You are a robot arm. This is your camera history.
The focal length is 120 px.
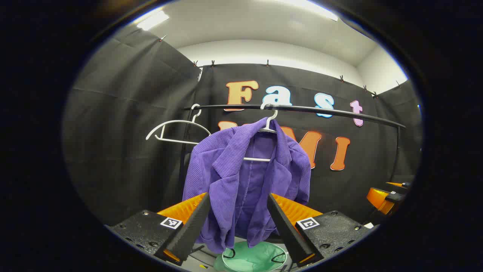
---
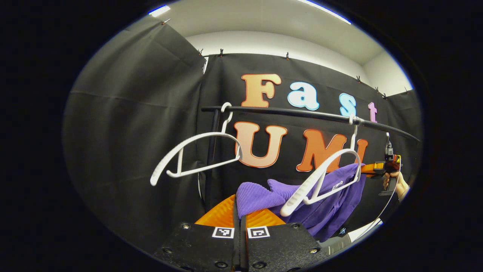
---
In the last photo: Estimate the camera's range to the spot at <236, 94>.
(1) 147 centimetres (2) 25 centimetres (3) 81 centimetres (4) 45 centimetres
(3)
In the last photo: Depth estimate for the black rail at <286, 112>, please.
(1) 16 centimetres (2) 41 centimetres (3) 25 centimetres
(3)
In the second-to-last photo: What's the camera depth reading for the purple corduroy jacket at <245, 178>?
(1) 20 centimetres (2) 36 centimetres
(2)
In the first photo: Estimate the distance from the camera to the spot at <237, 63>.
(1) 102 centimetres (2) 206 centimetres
(1)
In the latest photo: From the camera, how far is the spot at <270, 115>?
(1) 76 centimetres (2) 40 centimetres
(1)
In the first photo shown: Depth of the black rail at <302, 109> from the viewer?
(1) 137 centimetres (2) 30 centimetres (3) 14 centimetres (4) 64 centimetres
(2)
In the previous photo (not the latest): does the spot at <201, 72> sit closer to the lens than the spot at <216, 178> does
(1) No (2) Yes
(1)
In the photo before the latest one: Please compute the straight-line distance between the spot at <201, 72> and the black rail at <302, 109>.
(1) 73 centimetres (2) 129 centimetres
(2)
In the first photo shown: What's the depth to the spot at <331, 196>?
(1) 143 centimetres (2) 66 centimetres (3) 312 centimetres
(2)
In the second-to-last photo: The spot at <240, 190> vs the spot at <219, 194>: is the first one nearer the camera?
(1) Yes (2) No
(2)
